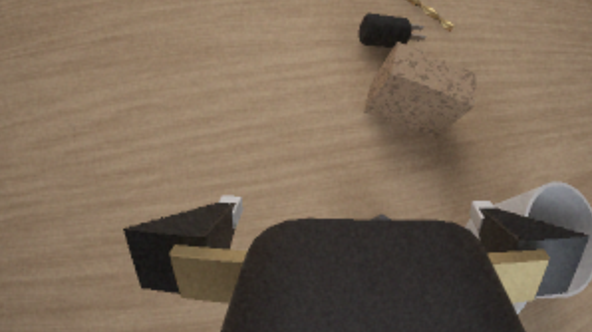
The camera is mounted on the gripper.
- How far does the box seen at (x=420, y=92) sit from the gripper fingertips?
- Around 0.164 m.
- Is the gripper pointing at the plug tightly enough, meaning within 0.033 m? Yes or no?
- No.
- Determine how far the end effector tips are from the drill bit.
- Around 0.321 m.
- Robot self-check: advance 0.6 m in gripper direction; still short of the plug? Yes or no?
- No.
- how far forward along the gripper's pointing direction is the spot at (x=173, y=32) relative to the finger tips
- Around 0.207 m.
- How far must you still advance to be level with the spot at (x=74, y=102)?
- Around 0.138 m.
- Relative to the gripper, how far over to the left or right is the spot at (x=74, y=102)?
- Left: 0.245 m.
